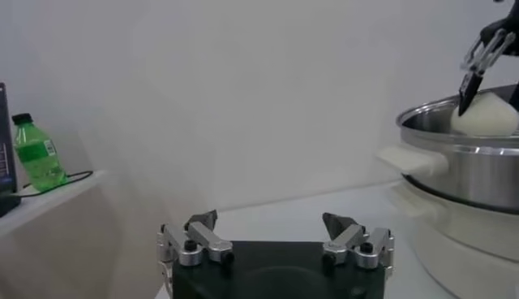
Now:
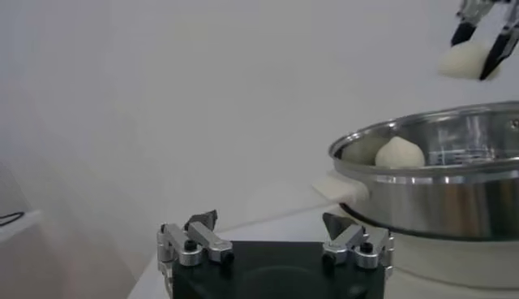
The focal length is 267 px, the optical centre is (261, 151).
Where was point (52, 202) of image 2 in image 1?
[114, 164]
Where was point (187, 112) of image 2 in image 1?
[240, 83]
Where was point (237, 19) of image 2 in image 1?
out of view
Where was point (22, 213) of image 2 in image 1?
[91, 172]
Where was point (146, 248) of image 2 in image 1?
[195, 212]
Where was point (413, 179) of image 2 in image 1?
[502, 149]
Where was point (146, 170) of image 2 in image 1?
[198, 138]
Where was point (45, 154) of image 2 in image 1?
[109, 119]
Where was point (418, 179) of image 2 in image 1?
[507, 149]
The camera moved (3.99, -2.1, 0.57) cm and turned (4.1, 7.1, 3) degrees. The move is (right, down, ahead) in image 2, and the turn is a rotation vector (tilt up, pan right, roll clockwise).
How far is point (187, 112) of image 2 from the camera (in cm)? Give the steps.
Match in image 1: (240, 83)
Lens distortion: small
Without the rotation = (240, 83) rotated by (-4.1, -7.1, -3) degrees = (204, 104)
Parallax in x = 204 - 187 = 17 px
Pixels from centre = 204 - 261 = -57 px
Depth = (focal length · move right - pixels from centre · move ahead) / parallax = (267 · 3.99 - (-57) · 0.57) / 17 = (1065.33 - (-32.49)) / 17 = 1097.82 / 17 = 64.6 cm
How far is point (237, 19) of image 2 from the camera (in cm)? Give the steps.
Match in image 1: out of view, so can't triangulate
Estimated depth ≈ 60.0 cm
